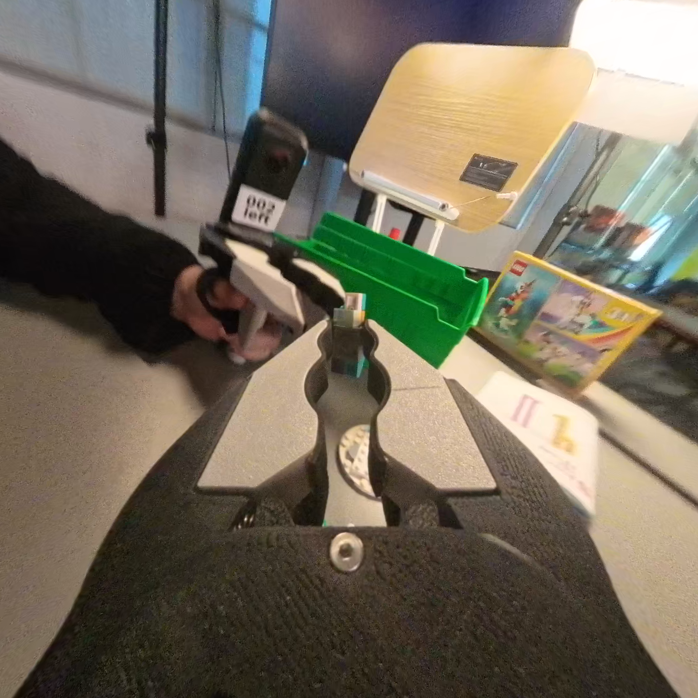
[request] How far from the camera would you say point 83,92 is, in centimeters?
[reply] about 180.4 cm
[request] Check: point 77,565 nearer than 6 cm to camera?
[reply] no
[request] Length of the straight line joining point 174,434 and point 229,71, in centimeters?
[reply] about 286.5 cm
